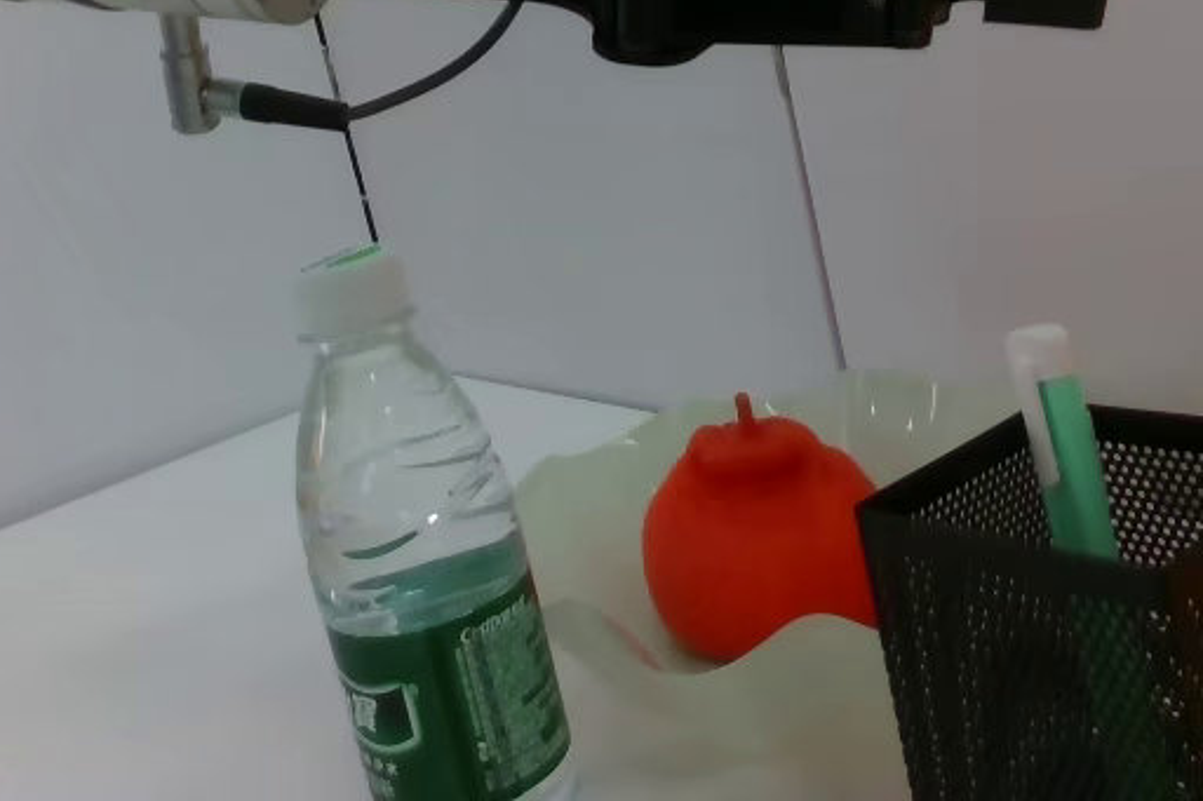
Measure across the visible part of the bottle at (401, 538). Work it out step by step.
Actual span ≈ 5.6 cm
Edge pixels: (309, 561), (512, 511)
Span in pixels = √((512 - 309)² + (561 - 511)²) = 209 px
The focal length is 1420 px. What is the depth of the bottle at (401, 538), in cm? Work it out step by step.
Distance from the camera = focal length · actual span / span in pixels = 1420 · 5.6 / 209 = 38.0 cm
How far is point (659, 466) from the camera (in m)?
0.555
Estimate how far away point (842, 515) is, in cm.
46.2
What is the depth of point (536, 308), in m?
0.830
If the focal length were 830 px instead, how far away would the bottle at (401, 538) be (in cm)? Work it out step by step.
Distance from the camera = focal length · actual span / span in pixels = 830 · 5.6 / 209 = 22.2 cm
